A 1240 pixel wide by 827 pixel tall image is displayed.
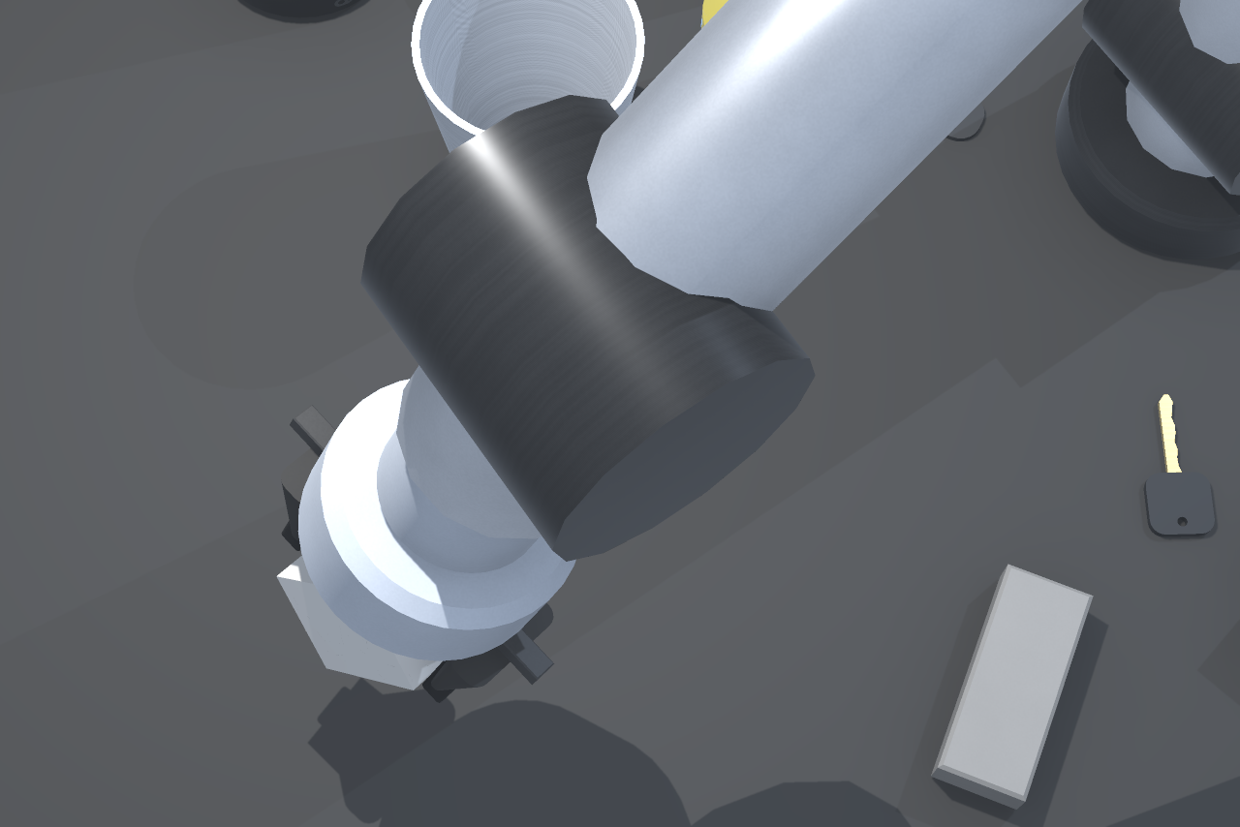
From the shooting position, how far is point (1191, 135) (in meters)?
0.81

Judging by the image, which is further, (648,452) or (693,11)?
(693,11)

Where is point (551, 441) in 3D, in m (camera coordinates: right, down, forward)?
(-0.017, 0.007, 0.515)

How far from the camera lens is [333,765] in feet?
2.65

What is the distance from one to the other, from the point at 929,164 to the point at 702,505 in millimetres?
181

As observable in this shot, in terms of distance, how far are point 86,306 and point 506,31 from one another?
0.21 meters

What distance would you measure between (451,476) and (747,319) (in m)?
0.10

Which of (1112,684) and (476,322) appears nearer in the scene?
(476,322)

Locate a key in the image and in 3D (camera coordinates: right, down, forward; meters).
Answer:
(1176, 490), at (0.222, 0.031, 0.845)

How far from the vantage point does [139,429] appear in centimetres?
85.5

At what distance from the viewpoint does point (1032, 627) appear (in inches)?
31.82

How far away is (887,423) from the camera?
0.86m

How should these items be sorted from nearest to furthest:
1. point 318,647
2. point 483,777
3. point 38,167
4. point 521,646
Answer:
point 521,646 < point 318,647 < point 483,777 < point 38,167

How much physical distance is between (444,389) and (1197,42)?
37.6 cm

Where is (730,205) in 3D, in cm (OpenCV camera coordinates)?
(2.7, -5.0, 51.1)

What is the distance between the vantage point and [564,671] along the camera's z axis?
0.82 meters

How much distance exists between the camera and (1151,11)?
79.5cm

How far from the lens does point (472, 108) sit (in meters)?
0.87
